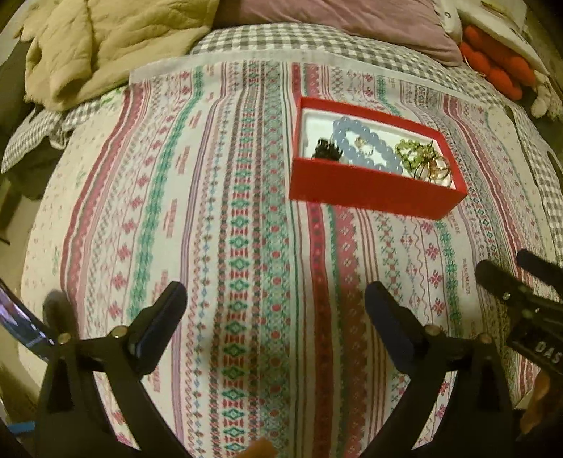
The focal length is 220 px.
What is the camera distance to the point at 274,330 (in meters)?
0.159

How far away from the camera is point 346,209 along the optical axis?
20.9cm

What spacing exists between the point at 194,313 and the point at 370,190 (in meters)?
0.180

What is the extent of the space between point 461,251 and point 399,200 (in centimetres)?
10.5

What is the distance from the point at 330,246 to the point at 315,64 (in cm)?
30.2

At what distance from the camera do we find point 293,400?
0.133 meters

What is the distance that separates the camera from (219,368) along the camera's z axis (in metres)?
0.140

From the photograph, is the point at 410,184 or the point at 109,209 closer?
the point at 410,184

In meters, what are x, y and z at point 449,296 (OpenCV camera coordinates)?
(0.172, 0.070, 0.173)

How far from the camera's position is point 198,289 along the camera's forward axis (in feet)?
0.560

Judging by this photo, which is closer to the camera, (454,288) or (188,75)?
(454,288)

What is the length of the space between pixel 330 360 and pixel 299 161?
15.6 cm

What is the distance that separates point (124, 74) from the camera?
0.266 metres

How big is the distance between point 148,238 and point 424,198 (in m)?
0.266

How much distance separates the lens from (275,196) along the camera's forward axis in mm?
209

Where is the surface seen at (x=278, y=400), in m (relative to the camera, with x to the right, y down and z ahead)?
(-0.001, 0.130, 0.132)

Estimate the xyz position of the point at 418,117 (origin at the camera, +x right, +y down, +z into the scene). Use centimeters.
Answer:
(22.3, -17.7, 27.5)

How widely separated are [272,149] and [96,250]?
23.2cm

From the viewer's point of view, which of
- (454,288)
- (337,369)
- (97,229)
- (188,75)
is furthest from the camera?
(188,75)

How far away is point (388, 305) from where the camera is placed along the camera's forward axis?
3.34 inches

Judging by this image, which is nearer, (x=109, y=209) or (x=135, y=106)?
(x=109, y=209)

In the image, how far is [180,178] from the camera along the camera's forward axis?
0.211m

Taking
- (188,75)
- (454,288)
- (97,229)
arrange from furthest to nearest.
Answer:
1. (188,75)
2. (97,229)
3. (454,288)
